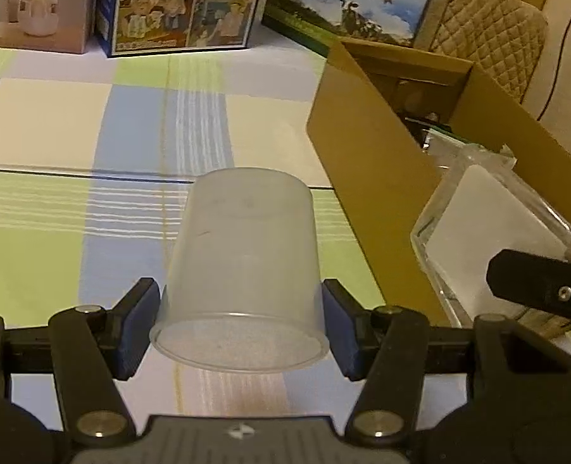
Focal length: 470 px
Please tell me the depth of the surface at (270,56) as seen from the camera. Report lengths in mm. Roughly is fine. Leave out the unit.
706

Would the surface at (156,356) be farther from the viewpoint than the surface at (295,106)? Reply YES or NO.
NO.

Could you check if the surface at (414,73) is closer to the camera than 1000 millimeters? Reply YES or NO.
YES.

